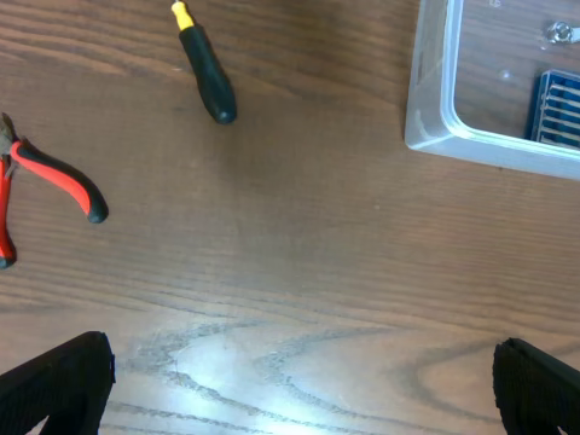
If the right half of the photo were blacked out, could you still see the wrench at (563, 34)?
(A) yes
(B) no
B
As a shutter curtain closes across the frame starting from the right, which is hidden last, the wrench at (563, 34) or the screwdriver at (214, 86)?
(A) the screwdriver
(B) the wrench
A
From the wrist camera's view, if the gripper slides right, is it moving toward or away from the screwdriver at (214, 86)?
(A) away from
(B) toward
A
